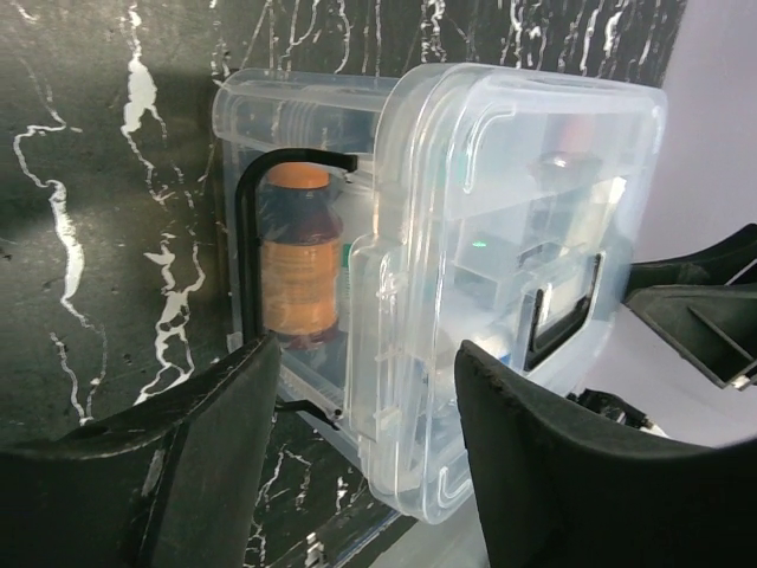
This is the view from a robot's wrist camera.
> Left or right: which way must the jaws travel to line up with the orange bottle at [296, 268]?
Left.
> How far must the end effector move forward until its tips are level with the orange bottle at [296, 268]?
Approx. 7cm.
